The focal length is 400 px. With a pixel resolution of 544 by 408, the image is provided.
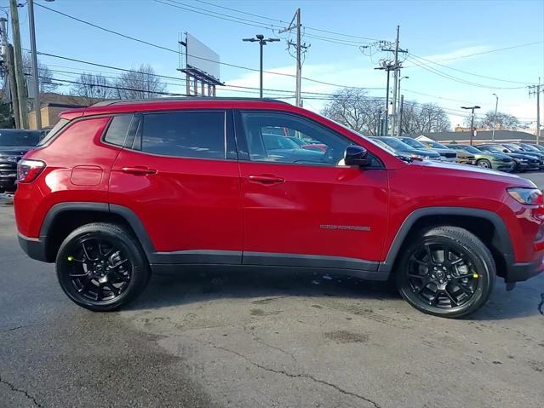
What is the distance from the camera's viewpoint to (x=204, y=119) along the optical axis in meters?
3.65

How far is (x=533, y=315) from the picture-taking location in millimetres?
3722

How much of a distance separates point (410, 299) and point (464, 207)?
3.16 ft

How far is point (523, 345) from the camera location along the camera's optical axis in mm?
3172

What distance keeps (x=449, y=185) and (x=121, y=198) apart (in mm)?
2819

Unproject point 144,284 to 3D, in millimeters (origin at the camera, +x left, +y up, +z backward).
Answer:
(1194, -748, -3755)

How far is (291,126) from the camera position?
3662 millimetres

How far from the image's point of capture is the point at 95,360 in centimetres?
291

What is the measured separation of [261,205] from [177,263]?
96cm

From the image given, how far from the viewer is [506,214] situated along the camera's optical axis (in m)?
3.38

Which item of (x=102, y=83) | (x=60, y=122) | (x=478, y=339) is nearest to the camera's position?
(x=478, y=339)

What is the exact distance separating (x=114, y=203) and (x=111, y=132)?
0.66 m

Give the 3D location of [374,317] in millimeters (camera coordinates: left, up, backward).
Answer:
(-920, -1020, -3618)

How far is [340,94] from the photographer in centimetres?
7139

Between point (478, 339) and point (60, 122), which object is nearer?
point (478, 339)

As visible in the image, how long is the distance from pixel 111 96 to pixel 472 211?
59.0 m

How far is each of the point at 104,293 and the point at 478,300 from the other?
337 cm

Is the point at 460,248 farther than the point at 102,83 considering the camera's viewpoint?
No

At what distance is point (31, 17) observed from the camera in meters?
18.3

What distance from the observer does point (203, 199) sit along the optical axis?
11.4ft

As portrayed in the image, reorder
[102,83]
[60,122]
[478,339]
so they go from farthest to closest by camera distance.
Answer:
[102,83] > [60,122] > [478,339]

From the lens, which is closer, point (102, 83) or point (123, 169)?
point (123, 169)

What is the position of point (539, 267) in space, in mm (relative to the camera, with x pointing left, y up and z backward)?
(-2354, -555, -3540)
